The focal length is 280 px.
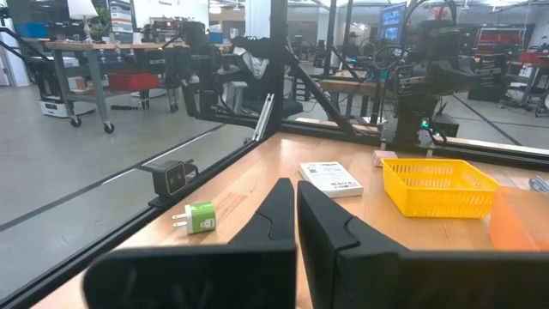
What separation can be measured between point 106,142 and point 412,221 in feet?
9.690

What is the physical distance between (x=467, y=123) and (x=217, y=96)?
165.66 inches

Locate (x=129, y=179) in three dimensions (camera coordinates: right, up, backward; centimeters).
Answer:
(-106.2, -19.4, -205.8)

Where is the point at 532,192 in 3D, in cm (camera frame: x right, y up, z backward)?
(35.3, -5.3, -37.6)

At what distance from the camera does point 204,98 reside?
0.874 meters

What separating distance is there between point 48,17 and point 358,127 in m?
3.456

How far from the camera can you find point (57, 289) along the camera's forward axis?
0.919ft

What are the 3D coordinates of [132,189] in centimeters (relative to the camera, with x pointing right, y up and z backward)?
(-98.1, -24.8, -193.6)

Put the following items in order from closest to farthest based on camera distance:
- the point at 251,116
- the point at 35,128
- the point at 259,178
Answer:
1. the point at 259,178
2. the point at 251,116
3. the point at 35,128

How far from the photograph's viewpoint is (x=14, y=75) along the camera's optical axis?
3.939 m

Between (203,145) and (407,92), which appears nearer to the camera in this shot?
(407,92)

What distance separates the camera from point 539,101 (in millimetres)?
4197

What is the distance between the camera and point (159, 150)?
2.593 m

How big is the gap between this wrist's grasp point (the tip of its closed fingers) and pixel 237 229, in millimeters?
292

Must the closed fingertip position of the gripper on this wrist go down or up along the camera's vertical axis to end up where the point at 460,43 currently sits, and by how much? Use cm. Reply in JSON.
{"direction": "up", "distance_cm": 21.8}

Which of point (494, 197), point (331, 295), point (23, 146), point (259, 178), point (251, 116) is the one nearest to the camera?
point (331, 295)

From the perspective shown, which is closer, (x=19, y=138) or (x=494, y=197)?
(x=494, y=197)

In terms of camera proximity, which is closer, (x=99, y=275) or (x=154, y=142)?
(x=99, y=275)

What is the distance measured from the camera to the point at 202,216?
0.373 metres

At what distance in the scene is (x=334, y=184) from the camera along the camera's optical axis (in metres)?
0.486

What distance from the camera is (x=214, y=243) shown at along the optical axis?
354mm

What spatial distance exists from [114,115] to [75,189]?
2.077 m

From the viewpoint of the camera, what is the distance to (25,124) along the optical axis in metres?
3.203

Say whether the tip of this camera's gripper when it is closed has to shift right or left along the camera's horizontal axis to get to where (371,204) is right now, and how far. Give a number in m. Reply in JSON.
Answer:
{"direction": "right", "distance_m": 0.152}

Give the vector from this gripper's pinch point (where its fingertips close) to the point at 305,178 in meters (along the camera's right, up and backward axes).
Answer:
(0.050, -0.029, -0.413)

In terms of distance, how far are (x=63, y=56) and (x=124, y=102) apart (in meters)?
1.116

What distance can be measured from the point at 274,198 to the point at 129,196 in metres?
2.024
